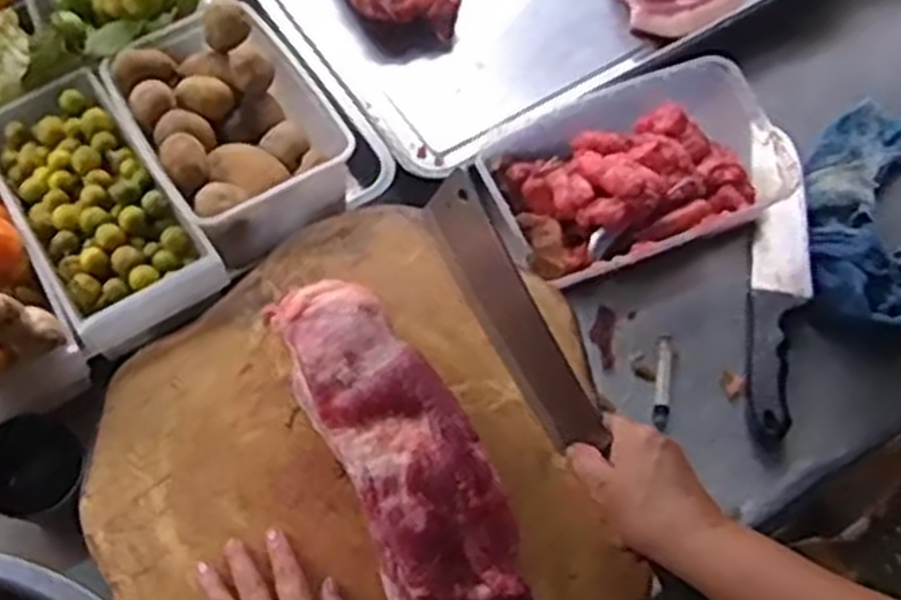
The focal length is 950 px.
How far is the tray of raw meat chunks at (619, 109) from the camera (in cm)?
85.8
